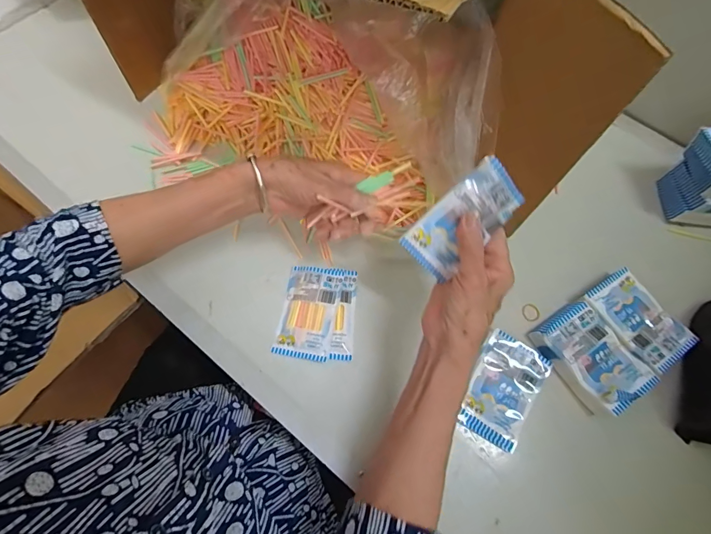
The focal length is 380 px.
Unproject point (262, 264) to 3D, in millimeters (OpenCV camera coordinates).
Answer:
(-113, -3, 460)

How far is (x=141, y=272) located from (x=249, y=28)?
336 mm

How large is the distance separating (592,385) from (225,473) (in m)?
0.371

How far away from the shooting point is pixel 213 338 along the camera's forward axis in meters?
0.424

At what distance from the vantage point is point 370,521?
300 mm

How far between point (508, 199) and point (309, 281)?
0.233 meters

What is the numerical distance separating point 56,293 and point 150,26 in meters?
0.352

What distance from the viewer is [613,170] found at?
0.530 meters

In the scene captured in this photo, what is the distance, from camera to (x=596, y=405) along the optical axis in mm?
394

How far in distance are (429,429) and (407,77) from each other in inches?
13.29

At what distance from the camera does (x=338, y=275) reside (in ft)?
1.448

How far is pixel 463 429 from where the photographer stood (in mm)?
395

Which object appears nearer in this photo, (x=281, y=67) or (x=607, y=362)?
(x=607, y=362)

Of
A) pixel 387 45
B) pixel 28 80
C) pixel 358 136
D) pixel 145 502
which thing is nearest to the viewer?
pixel 145 502

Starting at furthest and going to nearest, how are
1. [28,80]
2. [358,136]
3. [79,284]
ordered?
[28,80]
[358,136]
[79,284]

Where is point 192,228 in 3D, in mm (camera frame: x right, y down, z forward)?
(-153, -36, 356)

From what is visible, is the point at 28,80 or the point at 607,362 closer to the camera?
the point at 607,362

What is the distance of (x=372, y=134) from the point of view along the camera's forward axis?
0.485 m

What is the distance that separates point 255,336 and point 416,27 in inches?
14.38

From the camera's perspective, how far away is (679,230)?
490 mm

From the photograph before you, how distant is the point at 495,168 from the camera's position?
0.308 meters

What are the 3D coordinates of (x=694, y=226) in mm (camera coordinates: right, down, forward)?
(439, -53, 491)

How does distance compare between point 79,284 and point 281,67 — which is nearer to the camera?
point 79,284
